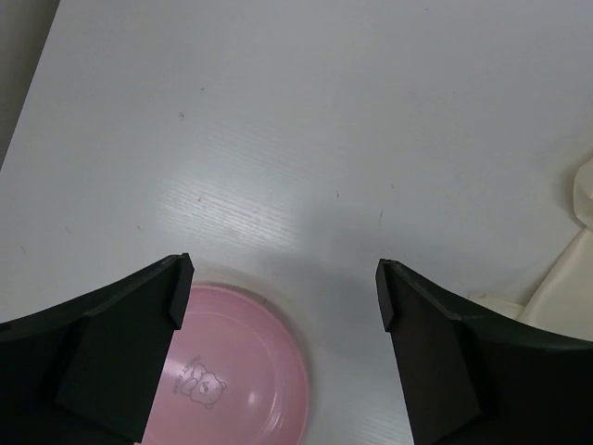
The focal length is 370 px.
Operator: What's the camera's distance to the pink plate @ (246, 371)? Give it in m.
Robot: 0.341
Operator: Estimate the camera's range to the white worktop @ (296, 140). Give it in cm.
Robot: 34.7
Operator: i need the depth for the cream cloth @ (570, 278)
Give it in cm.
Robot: 33.4
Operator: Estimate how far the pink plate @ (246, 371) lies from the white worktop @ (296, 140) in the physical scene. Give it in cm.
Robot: 22.3
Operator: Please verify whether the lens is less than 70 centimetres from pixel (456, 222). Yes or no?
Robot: yes
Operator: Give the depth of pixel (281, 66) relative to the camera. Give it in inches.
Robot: 13.8
